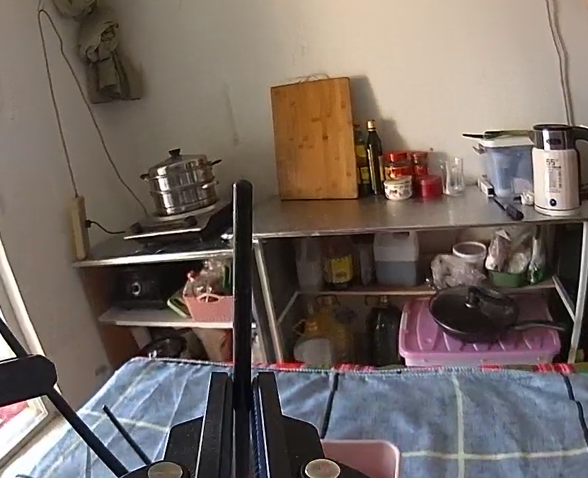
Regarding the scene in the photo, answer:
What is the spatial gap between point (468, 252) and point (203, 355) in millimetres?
1144

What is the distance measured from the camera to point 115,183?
173.7 cm

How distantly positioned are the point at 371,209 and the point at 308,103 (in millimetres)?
476

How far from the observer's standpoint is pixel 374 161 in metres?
1.550

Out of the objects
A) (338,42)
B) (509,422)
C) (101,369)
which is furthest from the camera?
(101,369)

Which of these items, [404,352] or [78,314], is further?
[78,314]

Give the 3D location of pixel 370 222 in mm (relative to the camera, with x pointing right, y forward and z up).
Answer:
(227, 1281, 52)

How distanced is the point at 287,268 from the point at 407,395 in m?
1.087

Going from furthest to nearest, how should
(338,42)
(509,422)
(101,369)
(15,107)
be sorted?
1. (101,369)
2. (338,42)
3. (15,107)
4. (509,422)

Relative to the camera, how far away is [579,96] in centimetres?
129.9

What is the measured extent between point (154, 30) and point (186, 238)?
3.109 ft

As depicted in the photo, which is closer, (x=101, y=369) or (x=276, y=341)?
(x=276, y=341)

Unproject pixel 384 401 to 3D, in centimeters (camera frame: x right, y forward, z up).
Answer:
(12.1, 52.6, -20.5)

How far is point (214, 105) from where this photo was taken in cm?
169.8

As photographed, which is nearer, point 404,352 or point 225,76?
point 404,352

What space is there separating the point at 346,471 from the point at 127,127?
6.454 ft

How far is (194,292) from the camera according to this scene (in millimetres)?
1457

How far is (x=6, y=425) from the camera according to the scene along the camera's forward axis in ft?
4.791

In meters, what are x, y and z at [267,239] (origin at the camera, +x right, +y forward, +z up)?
(-0.079, 1.320, 0.000)

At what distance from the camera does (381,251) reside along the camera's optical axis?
5.119ft

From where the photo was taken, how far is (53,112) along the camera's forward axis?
4.667 ft

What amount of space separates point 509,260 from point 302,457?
154.9cm

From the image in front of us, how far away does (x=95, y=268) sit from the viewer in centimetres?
159.5
